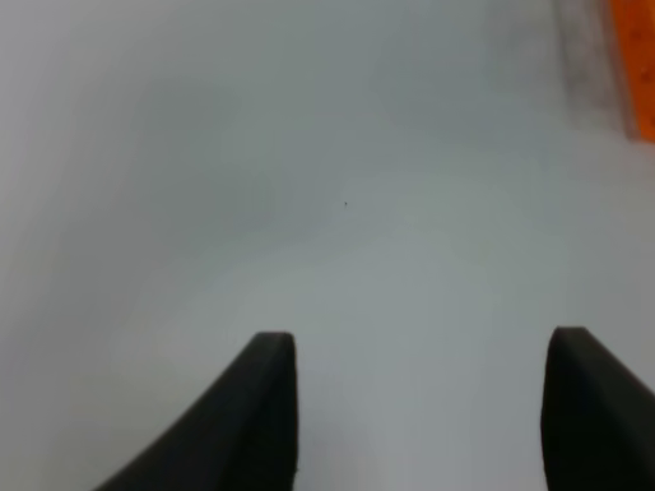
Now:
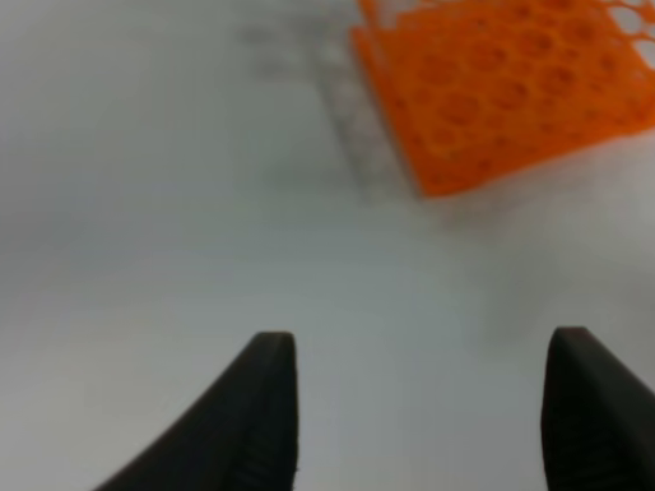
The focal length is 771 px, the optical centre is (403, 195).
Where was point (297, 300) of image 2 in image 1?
[471, 201]
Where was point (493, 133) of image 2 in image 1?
out of view
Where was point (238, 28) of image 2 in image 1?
out of view
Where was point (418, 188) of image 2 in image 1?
[633, 127]
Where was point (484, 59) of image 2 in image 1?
out of view
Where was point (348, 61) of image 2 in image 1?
out of view
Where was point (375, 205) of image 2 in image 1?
[580, 132]
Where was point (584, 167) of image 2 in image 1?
out of view
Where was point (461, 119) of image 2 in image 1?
out of view
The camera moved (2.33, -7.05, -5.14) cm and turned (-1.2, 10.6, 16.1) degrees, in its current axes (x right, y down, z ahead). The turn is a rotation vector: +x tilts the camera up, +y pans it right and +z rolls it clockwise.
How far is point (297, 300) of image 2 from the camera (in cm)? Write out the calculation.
In image 1: (471, 201)
Lens distortion: small
Corrected for the turn = (471, 201) rotated by (1.2, -10.6, -16.1) degrees = (327, 186)
Shift in y = 186 − 300 = -114 px
Pixels from centre = 186 − 195 = -9 px
Depth = (focal length × move down − pixels from centre × move ahead) / shift = (771 × (-7.05) − (-9) × (-5.14)) / (-114) = (-5435.55 − 46.26) / (-114) = -5481.81 / (-114) = 48.1 cm
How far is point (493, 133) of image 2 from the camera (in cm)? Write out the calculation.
In image 1: out of view, so can't triangulate
Depth by eye ≈ 50.2 cm
